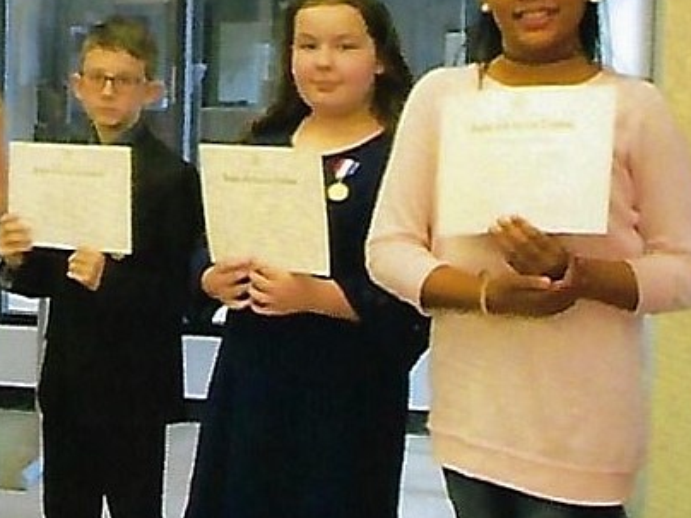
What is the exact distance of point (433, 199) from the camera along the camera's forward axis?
6.83ft

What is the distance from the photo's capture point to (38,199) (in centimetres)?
272

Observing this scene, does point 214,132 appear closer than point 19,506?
No

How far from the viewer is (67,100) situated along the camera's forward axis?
244 inches

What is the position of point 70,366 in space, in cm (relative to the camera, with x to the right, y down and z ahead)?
(-50, 20, 284)

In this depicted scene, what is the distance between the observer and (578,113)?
6.20ft

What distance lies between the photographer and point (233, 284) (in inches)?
94.1

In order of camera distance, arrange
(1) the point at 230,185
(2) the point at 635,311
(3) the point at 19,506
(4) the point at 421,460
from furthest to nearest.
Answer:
(4) the point at 421,460 > (3) the point at 19,506 > (1) the point at 230,185 > (2) the point at 635,311

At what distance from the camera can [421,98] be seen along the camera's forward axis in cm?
209

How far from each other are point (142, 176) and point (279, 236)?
1.74 feet

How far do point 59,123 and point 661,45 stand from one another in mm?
2979

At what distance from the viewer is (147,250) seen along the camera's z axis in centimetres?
279

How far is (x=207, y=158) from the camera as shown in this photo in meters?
2.40

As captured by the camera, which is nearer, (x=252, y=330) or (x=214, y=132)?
(x=252, y=330)

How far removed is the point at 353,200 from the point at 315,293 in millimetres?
158

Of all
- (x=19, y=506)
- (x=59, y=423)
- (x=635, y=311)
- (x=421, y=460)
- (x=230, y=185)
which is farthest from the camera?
(x=421, y=460)

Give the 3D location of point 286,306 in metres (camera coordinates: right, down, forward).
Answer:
(-0.09, 0.07, 2.34)

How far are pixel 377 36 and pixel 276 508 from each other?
2.47 ft

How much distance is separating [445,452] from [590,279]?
0.32m

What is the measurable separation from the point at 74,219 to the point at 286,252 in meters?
0.52

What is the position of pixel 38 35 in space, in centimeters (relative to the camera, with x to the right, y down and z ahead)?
(-124, -90, 619)

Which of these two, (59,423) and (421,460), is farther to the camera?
(421,460)

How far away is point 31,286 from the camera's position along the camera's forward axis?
2.83 meters
